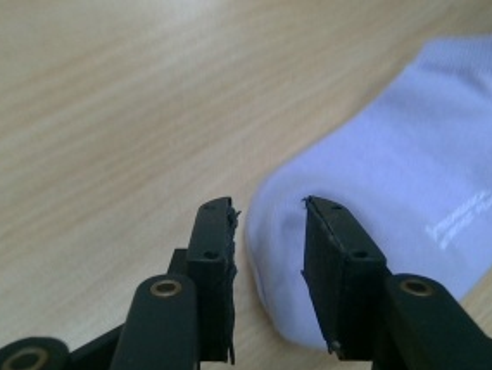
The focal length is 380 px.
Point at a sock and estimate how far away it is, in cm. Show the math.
Pixel: (466, 151)
Opposite edges: (366, 110), (490, 265)
Size in pixels = sqrt((490 - 366)**2 + (265 - 110)**2) = 198 px
Real size ~ 8.4 cm
Depth = focal length * real size / size in pixels = 380 * 8.4 / 198 = 16.1 cm
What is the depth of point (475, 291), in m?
0.14
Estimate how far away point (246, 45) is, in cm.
19.4
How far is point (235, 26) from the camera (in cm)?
19.9
